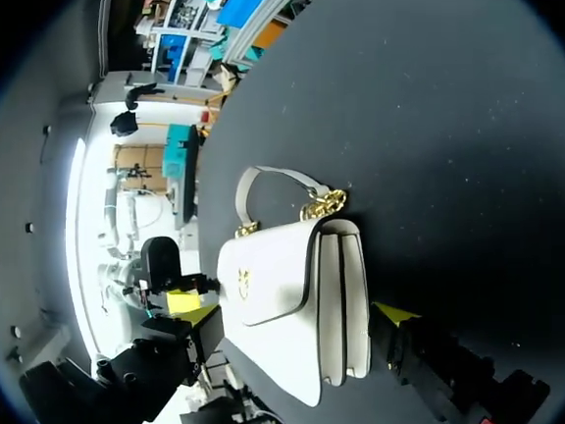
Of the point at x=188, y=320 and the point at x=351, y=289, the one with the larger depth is the point at x=351, y=289.
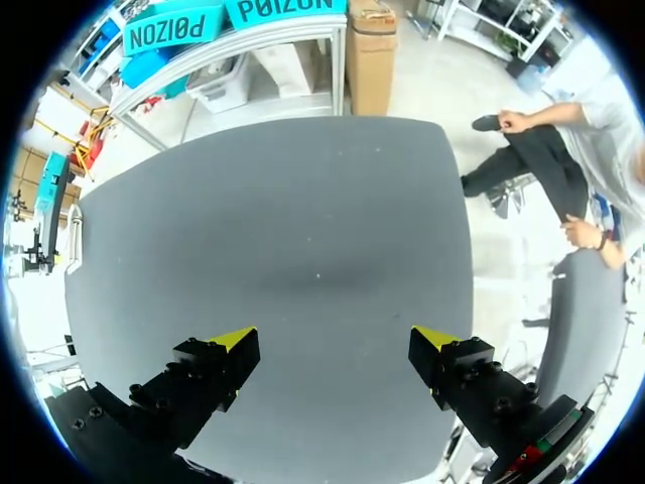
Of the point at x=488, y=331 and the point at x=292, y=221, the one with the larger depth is the point at x=488, y=331.
